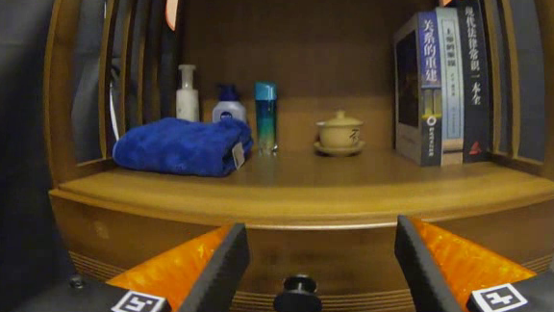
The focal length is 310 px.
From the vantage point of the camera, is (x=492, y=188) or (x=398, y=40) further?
(x=398, y=40)

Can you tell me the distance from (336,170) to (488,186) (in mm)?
202

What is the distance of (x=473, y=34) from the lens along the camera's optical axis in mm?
349

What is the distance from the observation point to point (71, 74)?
309 mm

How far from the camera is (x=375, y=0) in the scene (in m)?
0.536

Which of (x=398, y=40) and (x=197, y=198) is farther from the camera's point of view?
(x=398, y=40)

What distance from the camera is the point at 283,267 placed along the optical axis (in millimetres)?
268

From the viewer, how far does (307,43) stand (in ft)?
1.886

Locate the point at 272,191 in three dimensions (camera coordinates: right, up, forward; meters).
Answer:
(-0.005, -0.044, 0.344)

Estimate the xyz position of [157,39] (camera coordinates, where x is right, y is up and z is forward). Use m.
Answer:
(-0.224, 0.226, 0.503)

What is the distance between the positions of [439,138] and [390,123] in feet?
0.647

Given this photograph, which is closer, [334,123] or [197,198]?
[197,198]

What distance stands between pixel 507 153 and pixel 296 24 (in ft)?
1.533

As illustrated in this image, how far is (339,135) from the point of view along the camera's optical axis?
0.508 metres

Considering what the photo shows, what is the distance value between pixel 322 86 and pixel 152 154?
35.4 centimetres

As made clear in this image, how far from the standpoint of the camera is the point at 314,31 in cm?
56.7

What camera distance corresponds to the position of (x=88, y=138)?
3.029ft
